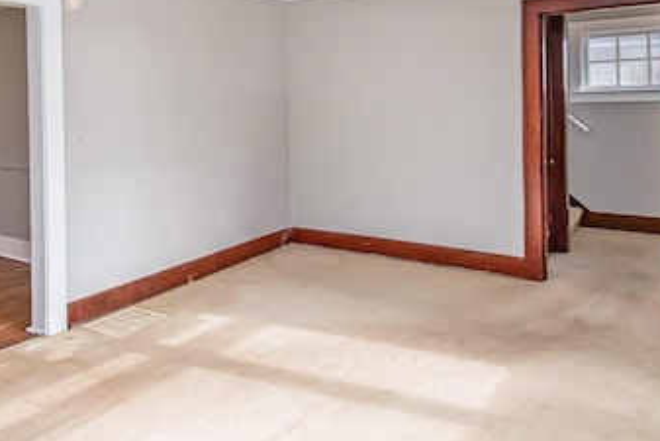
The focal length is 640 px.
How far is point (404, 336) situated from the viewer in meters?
3.82

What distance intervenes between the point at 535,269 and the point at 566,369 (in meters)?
1.71

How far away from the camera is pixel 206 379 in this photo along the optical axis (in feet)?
10.5

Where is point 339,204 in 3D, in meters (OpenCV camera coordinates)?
(0.08, -0.15, 5.87)

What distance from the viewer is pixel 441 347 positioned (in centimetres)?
364

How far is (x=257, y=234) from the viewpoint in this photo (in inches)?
225

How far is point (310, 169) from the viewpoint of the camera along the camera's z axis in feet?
19.6

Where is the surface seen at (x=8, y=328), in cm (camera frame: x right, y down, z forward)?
(-198, 66, 386)

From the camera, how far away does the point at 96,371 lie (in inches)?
128

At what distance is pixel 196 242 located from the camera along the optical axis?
5.00 meters

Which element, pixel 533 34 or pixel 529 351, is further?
pixel 533 34

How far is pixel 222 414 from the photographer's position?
2841 millimetres

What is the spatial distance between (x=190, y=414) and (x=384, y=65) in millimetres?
3549

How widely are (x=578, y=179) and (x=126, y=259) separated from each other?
5.09 meters

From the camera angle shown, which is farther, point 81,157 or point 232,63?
point 232,63

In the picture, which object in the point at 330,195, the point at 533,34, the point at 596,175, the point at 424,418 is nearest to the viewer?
the point at 424,418

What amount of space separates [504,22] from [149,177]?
114 inches

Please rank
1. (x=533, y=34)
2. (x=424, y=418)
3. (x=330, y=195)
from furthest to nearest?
1. (x=330, y=195)
2. (x=533, y=34)
3. (x=424, y=418)

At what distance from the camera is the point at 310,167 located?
5973 millimetres

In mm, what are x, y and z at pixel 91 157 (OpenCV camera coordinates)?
(-1534, -404, 3981)

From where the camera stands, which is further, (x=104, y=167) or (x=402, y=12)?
(x=402, y=12)

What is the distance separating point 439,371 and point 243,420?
3.47ft

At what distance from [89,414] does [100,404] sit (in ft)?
0.32
